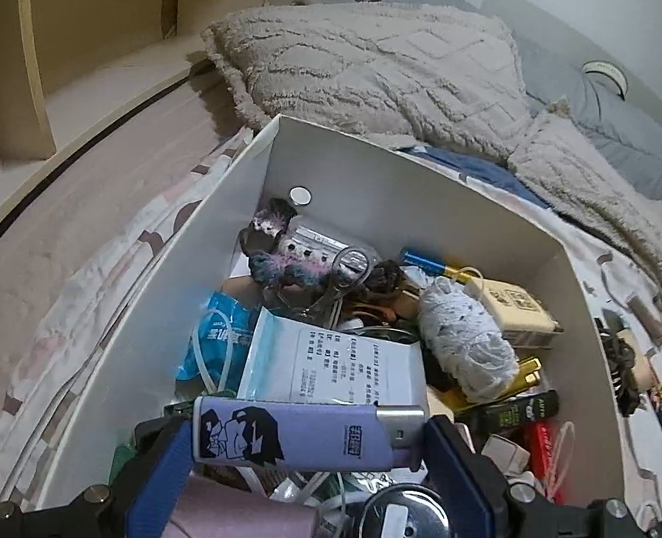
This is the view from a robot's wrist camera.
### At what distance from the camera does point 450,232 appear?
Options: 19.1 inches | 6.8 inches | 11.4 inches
11.4 inches

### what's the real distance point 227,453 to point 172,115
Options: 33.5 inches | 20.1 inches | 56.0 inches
20.1 inches

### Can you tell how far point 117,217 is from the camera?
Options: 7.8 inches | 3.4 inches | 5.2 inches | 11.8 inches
11.8 inches

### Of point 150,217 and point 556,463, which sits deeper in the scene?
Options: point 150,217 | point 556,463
point 150,217

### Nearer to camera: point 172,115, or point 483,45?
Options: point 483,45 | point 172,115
point 172,115

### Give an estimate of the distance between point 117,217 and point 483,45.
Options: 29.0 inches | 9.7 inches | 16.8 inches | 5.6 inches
29.0 inches

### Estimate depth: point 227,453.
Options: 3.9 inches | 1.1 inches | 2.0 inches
3.9 inches

